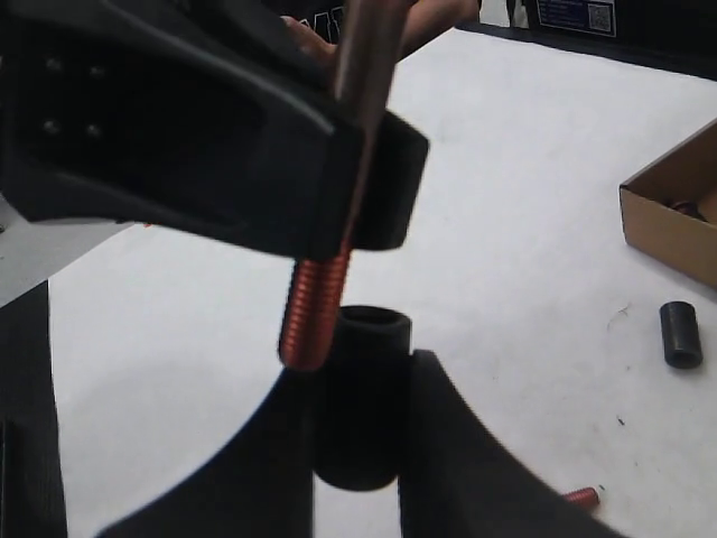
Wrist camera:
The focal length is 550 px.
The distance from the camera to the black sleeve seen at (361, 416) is 10.8 cm.
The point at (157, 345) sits 48.0 cm from the camera.
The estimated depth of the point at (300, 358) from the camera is 9.7 cm.
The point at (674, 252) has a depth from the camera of 33.8 cm.
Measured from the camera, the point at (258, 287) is 48.9 cm away.
